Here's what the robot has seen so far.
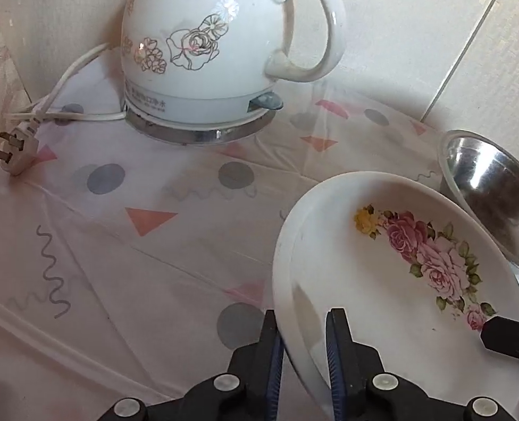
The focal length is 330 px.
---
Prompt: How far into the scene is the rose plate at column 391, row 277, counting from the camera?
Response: 15.9 centimetres.

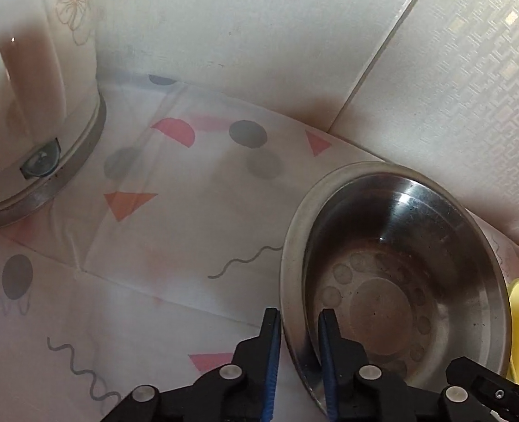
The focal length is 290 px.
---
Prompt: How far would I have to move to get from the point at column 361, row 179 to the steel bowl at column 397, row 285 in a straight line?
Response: 8.8 centimetres.

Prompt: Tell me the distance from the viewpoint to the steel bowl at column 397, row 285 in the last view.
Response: 18.3 centimetres.

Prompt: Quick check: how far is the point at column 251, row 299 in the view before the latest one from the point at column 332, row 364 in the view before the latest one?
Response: 10.9 centimetres.

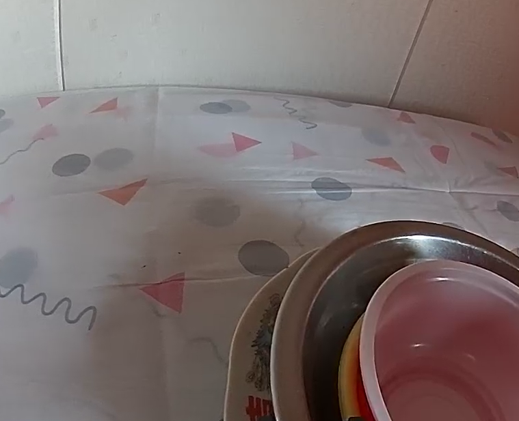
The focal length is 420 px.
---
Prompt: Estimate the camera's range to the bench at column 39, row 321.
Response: 20.1 centimetres.

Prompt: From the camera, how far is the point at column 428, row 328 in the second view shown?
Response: 17.0 centimetres.

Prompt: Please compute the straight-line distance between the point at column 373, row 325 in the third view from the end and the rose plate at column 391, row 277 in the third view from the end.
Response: 3.2 centimetres.

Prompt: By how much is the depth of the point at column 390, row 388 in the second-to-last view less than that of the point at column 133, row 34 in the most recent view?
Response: 33.6 centimetres.

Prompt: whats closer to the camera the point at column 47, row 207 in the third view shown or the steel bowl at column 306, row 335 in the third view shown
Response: The steel bowl at column 306, row 335 in the third view shown.

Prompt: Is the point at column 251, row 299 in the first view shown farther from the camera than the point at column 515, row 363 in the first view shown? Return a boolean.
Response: True

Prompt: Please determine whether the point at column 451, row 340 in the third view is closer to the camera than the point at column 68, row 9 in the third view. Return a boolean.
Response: True

